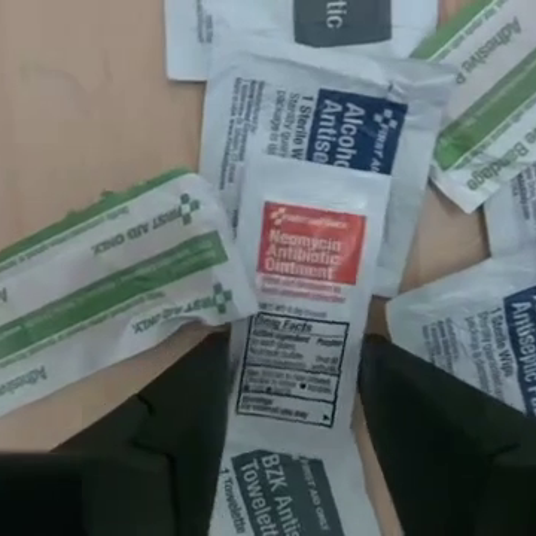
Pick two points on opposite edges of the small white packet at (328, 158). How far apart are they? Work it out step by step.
Real span ≈ 4.7 cm
Opposite edges: (203, 126), (425, 184)
Span in pixels = sqrt((425 - 203)^2 + (184 - 126)^2) = 229 px
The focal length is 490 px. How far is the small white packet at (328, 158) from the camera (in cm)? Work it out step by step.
Depth = focal length * real span / span in pixels = 490 * 4.7 / 229 = 10.1 cm
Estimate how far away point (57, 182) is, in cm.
10.1
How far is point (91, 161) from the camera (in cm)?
10.0
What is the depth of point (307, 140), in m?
0.10
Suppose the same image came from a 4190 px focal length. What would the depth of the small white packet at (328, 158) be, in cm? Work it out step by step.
Depth = focal length * real span / span in pixels = 4190 * 4.7 / 229 = 86.0 cm
